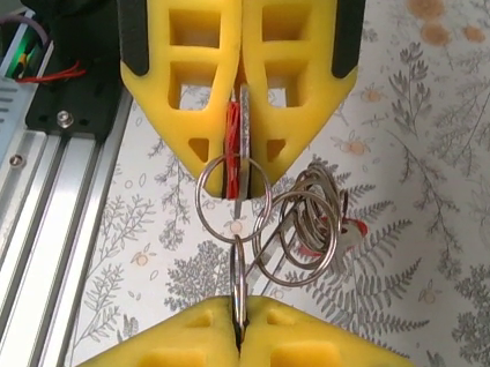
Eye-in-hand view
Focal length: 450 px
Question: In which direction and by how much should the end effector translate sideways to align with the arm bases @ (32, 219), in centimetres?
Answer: Estimate: 15.0 cm left.

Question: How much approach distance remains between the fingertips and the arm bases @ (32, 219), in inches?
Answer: Something like 8.5 in.

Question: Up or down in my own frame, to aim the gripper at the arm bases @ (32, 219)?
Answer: It's down in the gripper's frame.

